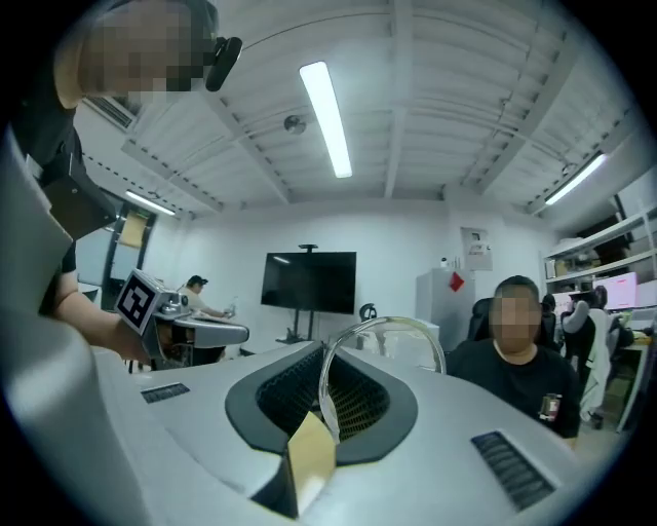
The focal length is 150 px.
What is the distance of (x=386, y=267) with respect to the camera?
276.7 centimetres

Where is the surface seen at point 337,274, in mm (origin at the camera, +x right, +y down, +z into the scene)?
(234, 159, 2327)

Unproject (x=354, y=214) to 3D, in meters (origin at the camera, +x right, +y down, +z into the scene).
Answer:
(0.703, -1.070, 3.174)

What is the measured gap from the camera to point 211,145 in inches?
83.46

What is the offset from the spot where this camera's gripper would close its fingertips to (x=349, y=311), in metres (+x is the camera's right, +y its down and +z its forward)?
(0.408, 0.631, 2.049)

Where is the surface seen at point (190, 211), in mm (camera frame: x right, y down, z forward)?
(-4518, -1836, 4236)

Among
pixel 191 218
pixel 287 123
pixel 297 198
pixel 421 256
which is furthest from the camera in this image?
pixel 191 218

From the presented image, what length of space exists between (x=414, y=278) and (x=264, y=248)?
322.6 cm

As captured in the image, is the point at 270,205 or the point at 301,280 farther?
the point at 270,205

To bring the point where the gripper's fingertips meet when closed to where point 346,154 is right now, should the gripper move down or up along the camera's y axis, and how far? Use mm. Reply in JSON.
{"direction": "up", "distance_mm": 1522}

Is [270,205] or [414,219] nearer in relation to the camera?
[414,219]

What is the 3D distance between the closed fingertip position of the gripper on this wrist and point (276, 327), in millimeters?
3211

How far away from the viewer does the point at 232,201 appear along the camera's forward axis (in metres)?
3.96

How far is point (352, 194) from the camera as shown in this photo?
3311 millimetres

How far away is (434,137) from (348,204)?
2.09 m

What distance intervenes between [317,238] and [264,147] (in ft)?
6.75

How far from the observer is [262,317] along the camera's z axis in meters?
3.05

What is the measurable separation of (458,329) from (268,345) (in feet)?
10.90

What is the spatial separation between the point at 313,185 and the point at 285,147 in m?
1.09

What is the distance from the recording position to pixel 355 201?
3.25 metres

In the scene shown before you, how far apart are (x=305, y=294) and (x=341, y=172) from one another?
6.426ft

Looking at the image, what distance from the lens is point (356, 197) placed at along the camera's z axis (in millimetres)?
3265

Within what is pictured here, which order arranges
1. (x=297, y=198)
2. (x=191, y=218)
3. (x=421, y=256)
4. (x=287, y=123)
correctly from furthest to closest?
(x=191, y=218), (x=297, y=198), (x=421, y=256), (x=287, y=123)

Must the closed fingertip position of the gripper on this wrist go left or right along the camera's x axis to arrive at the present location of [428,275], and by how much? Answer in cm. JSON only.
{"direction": "right", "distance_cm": 161.2}

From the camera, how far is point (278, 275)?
2569 millimetres

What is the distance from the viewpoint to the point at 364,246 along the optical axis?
9.703ft

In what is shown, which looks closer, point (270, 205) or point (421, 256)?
point (421, 256)
